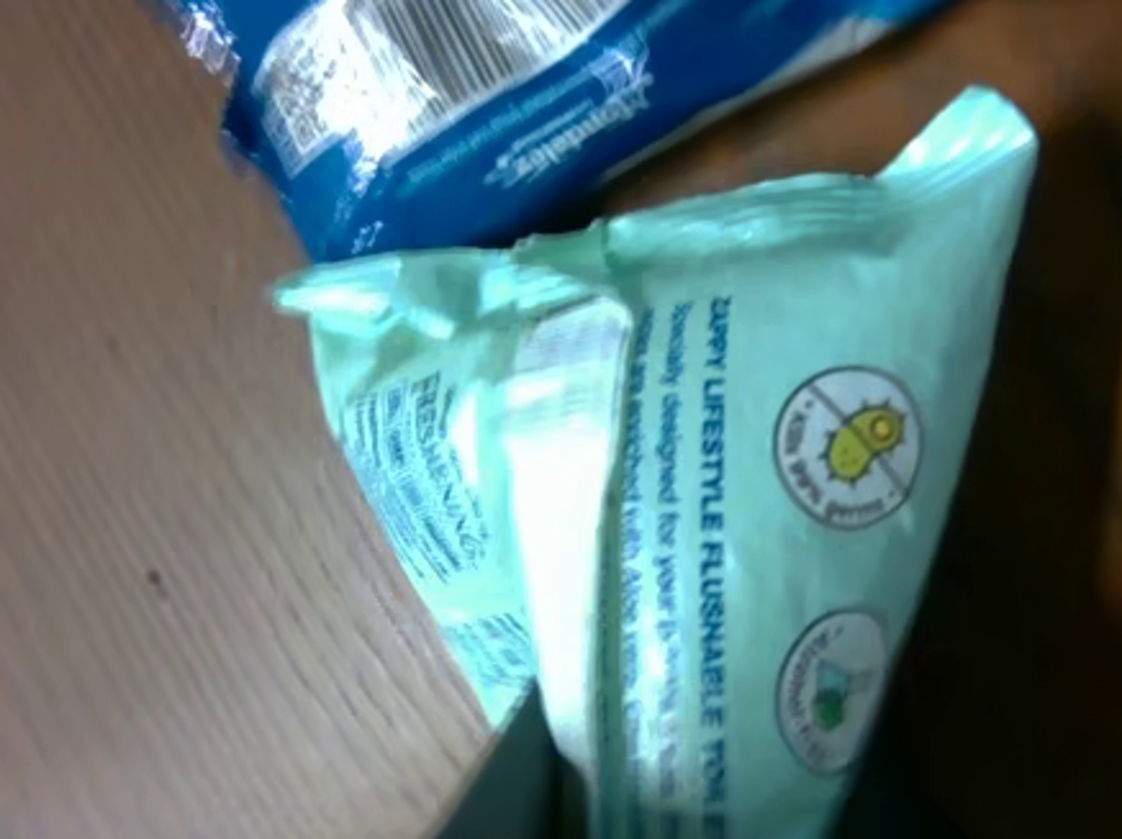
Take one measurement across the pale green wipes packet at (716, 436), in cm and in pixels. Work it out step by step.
True size ≈ 6.1 cm
Endpoints: (655, 211), (824, 833)
Apparent size = √((824 - 655)² + (833 - 211)²) = 645 px
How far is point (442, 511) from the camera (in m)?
0.087
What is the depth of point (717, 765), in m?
0.067
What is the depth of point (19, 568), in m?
0.151
